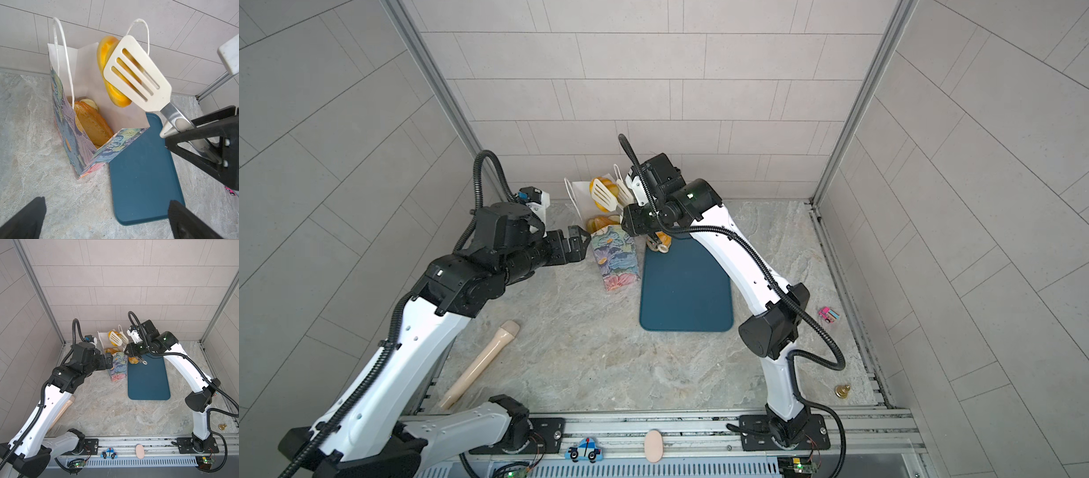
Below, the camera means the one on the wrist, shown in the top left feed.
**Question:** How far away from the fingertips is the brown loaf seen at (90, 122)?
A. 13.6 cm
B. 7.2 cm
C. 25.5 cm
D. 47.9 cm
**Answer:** C. 25.5 cm

